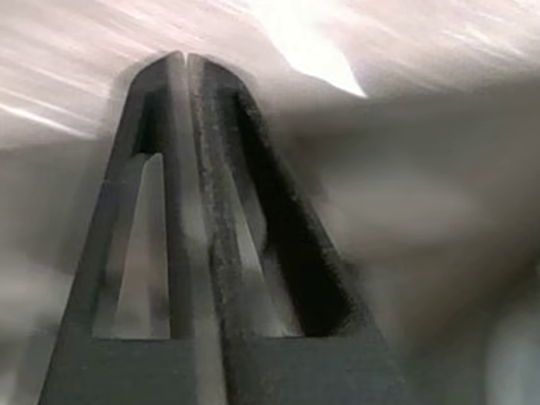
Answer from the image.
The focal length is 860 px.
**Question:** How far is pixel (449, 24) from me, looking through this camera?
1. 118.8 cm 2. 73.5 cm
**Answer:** 2

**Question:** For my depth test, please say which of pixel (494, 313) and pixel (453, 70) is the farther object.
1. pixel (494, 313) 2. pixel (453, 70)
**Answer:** 1

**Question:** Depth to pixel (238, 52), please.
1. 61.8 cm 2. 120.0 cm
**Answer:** 1

